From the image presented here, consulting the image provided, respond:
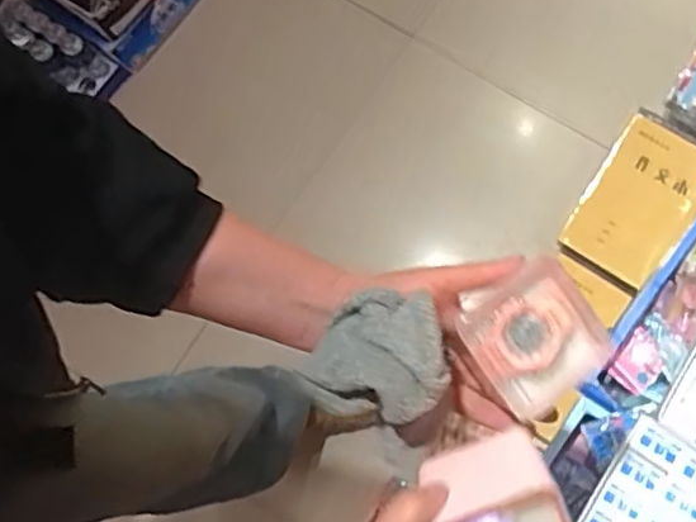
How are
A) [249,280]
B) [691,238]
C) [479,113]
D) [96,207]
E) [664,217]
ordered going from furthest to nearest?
[479,113] → [664,217] → [691,238] → [249,280] → [96,207]

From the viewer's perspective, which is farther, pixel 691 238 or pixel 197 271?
pixel 691 238

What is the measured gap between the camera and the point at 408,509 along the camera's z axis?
0.37 metres

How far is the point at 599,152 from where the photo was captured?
1266 mm

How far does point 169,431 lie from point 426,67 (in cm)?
86.3

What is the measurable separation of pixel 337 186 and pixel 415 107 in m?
0.22

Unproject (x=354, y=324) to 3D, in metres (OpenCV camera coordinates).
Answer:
(0.005, 0.036, 0.429)

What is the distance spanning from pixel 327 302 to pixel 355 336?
5.2 cm

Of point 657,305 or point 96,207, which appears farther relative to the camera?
point 657,305

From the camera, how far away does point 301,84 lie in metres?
1.47

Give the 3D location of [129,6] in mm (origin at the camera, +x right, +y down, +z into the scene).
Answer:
(-365, -436, 1324)

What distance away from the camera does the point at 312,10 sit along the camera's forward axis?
144.0 centimetres

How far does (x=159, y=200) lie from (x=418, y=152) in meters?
1.06

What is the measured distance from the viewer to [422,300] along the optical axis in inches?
17.40

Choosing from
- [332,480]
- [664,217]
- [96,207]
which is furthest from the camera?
[332,480]

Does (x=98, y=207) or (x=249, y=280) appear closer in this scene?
(x=98, y=207)

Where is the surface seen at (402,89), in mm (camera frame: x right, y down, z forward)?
(106, -332, 1416)

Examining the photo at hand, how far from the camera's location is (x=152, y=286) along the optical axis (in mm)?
438

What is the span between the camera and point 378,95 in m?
1.44

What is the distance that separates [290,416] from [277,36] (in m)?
0.75

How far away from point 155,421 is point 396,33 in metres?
0.89

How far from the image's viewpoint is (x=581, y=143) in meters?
1.27

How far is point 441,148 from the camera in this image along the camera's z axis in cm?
141.9
